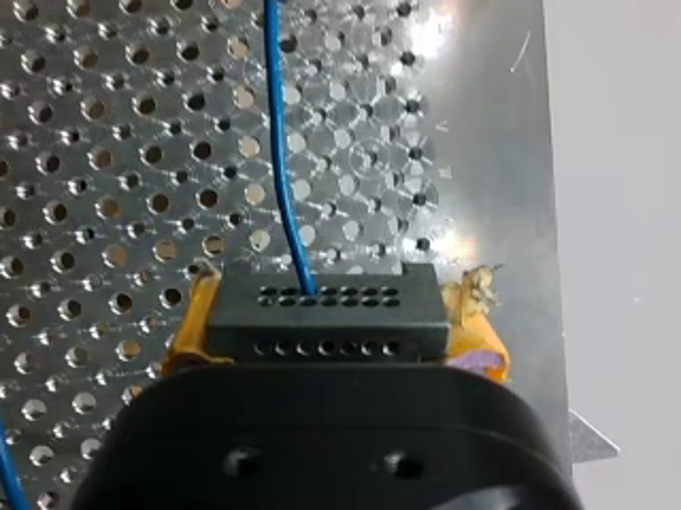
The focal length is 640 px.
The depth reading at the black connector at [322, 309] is 12 cm.
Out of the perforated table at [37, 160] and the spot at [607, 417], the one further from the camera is the spot at [607, 417].
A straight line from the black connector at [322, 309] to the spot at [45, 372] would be 19 cm long.
